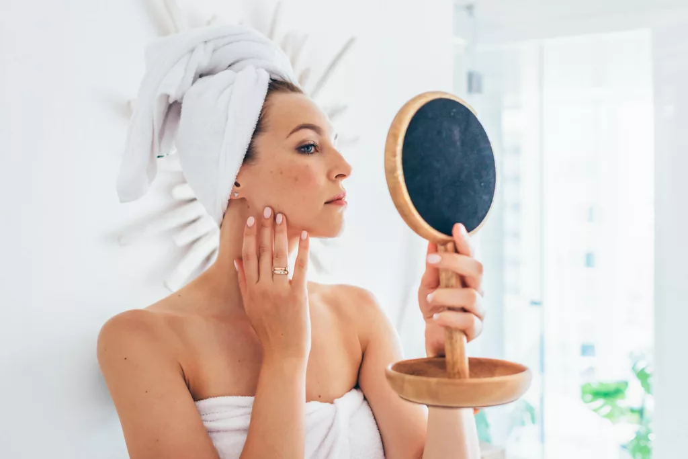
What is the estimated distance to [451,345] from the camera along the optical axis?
595 mm

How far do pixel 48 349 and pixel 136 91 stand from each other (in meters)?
0.44

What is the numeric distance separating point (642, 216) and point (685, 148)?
242 mm

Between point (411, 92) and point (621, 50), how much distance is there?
0.82m

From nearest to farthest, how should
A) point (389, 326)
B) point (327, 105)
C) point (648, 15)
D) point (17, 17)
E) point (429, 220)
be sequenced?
point (429, 220) → point (17, 17) → point (389, 326) → point (327, 105) → point (648, 15)

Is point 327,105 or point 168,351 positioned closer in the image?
point 168,351

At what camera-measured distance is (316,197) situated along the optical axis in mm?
916

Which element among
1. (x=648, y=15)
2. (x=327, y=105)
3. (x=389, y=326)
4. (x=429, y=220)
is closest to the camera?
(x=429, y=220)

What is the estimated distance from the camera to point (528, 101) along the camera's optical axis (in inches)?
87.0

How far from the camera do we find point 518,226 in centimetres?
220

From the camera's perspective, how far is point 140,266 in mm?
1034

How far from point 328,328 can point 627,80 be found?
1504mm

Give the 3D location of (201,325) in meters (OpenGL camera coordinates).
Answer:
(-0.22, -0.15, -0.94)

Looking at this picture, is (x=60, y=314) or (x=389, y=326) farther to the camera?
(x=389, y=326)

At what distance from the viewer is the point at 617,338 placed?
2.02m

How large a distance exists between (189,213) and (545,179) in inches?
58.1

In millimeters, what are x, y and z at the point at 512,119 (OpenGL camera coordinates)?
(617, 404, -2223)

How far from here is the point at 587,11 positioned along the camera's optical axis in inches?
81.9

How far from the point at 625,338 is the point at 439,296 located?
164cm

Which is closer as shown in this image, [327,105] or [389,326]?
[389,326]

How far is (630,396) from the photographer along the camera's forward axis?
2.01 m

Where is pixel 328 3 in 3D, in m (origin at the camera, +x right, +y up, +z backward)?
(-0.04, 0.55, -1.47)

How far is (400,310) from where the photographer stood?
5.62 ft
